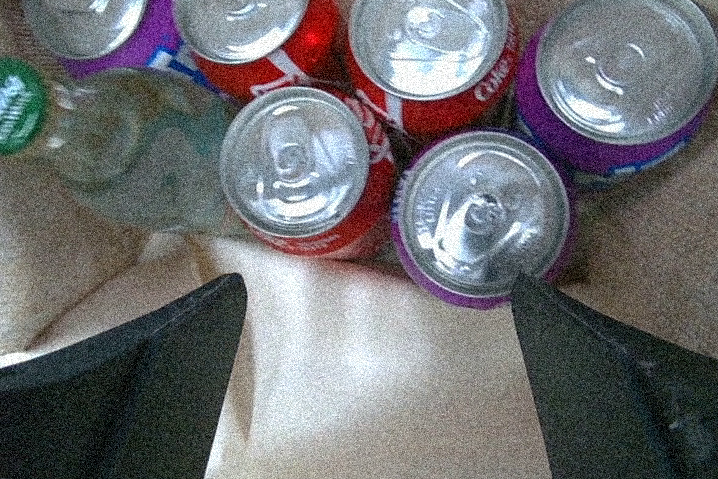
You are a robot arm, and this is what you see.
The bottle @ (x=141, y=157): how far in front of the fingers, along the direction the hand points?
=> approximately 47 mm
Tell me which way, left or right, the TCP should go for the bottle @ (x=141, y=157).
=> left
